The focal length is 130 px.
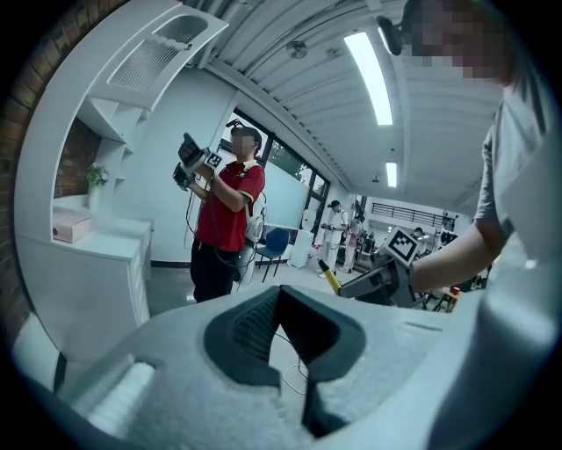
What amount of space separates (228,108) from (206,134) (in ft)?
1.725

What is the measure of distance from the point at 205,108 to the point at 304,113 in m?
1.637

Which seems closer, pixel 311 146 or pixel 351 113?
pixel 351 113

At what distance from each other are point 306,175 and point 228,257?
317.8 centimetres

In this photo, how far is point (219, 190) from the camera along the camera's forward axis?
625 millimetres

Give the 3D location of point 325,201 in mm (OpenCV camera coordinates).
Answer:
(1462, -680, 4204)

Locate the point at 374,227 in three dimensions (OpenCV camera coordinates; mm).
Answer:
(3237, 169, 4029)

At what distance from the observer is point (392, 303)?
0.669 feet

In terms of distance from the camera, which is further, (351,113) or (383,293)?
(351,113)

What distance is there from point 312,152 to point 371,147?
4.257 feet

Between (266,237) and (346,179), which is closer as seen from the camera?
(266,237)

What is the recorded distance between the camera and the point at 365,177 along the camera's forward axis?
3521 millimetres

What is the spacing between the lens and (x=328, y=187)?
4193 millimetres

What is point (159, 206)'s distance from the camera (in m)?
1.239

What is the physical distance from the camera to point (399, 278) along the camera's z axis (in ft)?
0.617

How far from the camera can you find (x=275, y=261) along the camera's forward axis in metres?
2.771

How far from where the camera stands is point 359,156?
2.712 meters

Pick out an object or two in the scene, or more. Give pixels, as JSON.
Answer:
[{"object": "knife", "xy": [327, 277]}]
